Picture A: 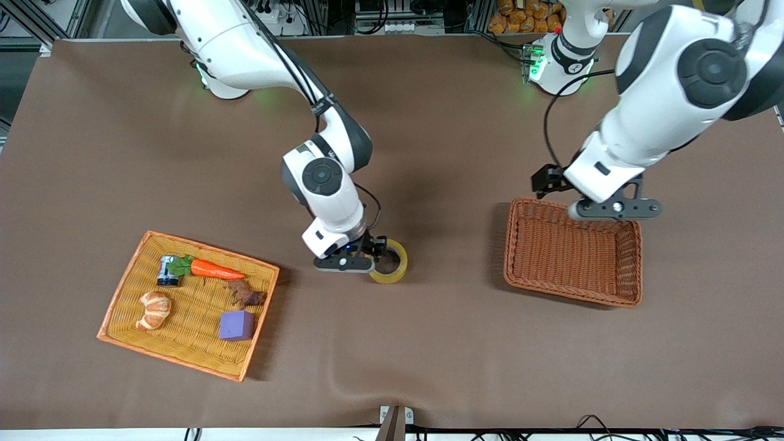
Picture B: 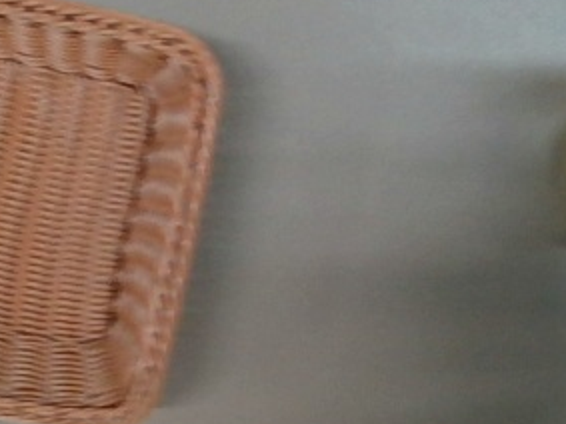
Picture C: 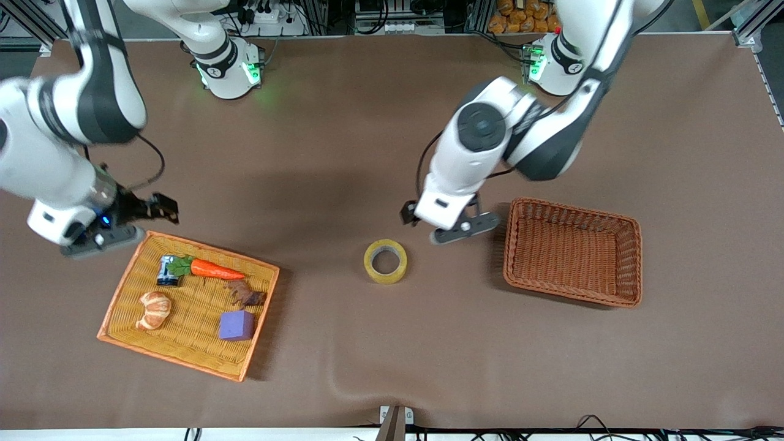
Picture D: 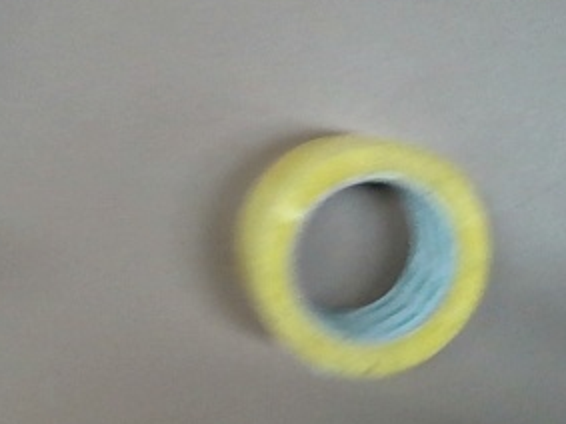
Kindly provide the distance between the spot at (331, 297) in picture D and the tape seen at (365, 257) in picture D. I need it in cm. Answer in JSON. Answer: {"result_cm": 2.7}
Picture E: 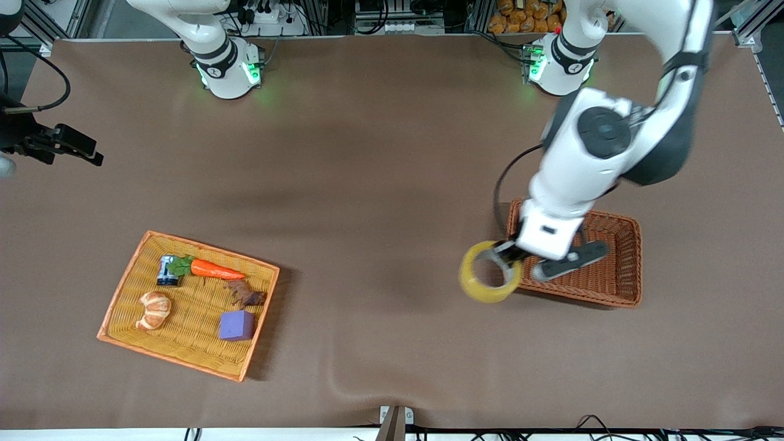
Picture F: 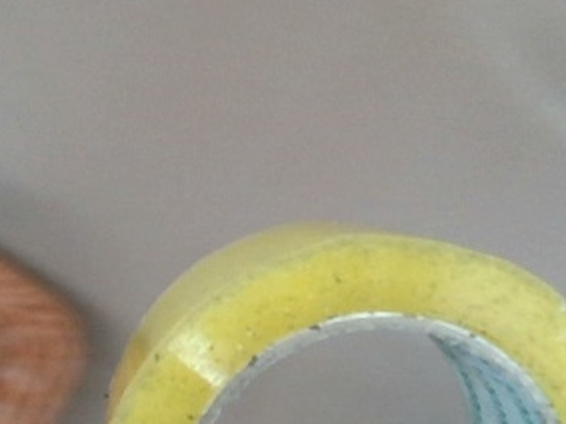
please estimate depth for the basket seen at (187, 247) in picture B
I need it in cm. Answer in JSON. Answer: {"result_cm": 44.4}
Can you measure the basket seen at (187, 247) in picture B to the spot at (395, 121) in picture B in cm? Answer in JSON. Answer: {"result_cm": 16.7}
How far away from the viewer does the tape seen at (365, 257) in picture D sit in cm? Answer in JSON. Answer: {"result_cm": 40.9}
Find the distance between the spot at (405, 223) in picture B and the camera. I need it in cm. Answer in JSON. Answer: {"result_cm": 53.0}
